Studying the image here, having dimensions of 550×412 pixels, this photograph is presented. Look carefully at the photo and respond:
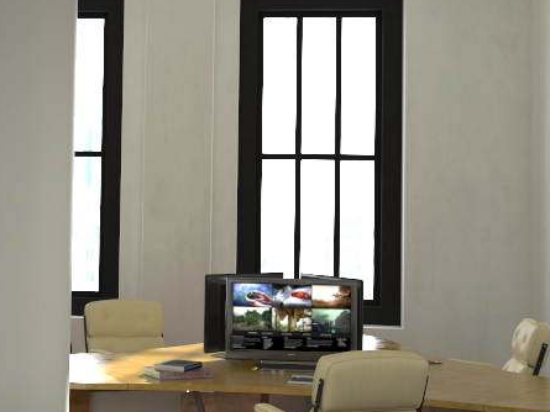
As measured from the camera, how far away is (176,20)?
1064cm

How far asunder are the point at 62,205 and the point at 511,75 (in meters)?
7.38

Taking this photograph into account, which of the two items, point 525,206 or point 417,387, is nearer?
point 417,387

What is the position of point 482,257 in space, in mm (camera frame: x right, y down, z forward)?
(1927, 479, 10938)

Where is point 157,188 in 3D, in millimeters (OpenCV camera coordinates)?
(-1138, -172, 10618)

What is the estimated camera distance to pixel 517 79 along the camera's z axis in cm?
1097

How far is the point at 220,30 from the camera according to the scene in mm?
10887

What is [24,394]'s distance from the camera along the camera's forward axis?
4.24m

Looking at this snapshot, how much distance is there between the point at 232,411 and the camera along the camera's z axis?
9.60 m

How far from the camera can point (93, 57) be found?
693 inches

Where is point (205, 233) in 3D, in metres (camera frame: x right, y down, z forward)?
(-0.67, 0.27, 10.62)

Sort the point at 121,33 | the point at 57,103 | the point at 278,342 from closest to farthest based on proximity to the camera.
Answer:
the point at 57,103 → the point at 278,342 → the point at 121,33

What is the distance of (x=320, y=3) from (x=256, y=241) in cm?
247

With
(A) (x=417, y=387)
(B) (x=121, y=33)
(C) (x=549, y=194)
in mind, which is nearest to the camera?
(A) (x=417, y=387)

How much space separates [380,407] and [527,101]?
19.8 feet

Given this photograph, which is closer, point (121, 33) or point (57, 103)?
point (57, 103)

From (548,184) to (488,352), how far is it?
173 cm

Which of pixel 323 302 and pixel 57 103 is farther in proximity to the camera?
pixel 323 302

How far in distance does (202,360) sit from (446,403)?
1.78m

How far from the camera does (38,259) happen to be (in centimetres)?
427

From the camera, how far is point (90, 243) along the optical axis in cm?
1755

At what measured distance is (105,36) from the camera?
36.6ft

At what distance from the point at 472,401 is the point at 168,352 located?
2306mm
